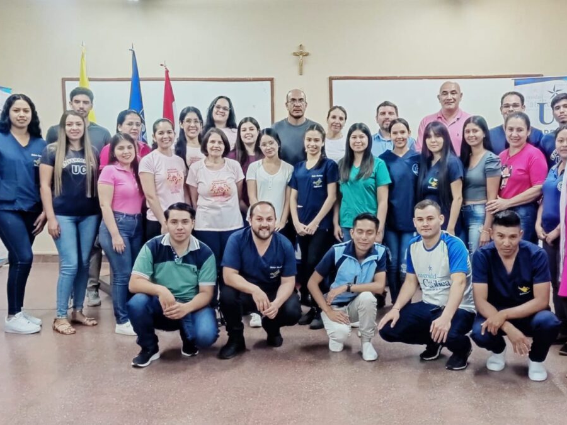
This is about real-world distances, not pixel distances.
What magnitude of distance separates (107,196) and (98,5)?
3.73 m

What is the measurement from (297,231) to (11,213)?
75.7 inches

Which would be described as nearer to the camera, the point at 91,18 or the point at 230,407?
the point at 230,407

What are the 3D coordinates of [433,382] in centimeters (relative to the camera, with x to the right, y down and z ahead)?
(79, 89, 288)

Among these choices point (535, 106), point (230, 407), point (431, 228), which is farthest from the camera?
point (535, 106)

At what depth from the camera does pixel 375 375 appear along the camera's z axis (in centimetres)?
300

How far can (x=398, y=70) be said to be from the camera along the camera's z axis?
6.42 meters

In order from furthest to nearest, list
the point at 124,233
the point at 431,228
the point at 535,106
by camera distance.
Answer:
the point at 535,106 > the point at 124,233 > the point at 431,228

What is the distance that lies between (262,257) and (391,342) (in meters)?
1.01

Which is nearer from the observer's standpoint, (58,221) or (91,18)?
(58,221)

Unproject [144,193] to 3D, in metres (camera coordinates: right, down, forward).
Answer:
(-0.95, -0.13, 3.79)

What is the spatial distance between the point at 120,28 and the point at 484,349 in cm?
531

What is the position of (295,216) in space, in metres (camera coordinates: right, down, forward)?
(0.09, 0.03, 3.88)

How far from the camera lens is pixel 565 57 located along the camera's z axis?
20.7 feet

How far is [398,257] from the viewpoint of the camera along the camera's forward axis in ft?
12.9

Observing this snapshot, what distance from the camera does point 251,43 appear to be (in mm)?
6453

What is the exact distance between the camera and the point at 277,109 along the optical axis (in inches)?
257

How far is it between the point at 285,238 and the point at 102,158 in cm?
143

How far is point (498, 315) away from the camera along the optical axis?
2.88 m

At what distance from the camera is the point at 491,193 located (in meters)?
3.55

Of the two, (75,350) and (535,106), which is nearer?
(75,350)

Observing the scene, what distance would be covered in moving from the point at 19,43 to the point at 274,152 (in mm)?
4269

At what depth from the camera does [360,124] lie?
3.77 m
